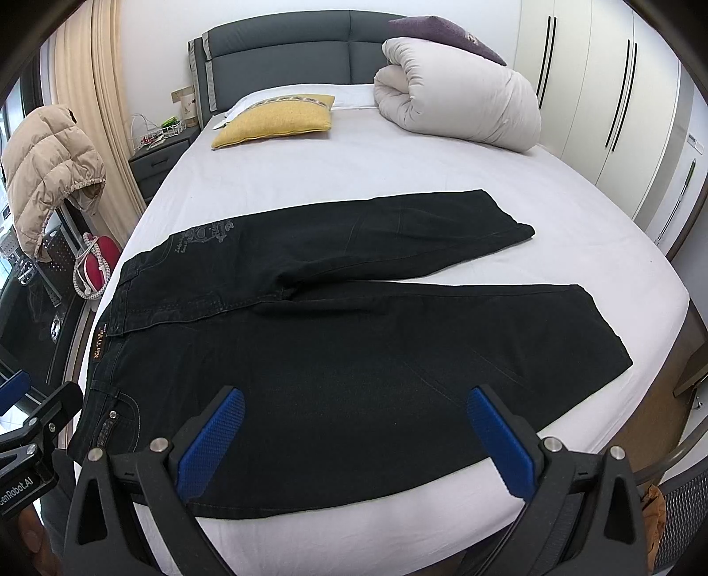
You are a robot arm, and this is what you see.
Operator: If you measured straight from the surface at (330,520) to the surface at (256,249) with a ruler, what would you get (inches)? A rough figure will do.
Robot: That's roughly 13 inches.
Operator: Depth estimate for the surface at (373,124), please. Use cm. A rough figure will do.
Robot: Estimated at 87 centimetres.
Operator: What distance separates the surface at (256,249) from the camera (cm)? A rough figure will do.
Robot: 35 centimetres or so.
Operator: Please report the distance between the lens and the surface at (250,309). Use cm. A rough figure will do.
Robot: Roughly 29 centimetres from the viewpoint.
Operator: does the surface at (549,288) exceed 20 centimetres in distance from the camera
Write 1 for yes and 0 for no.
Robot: 1
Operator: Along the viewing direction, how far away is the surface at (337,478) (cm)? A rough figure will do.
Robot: The surface at (337,478) sits about 20 centimetres away.
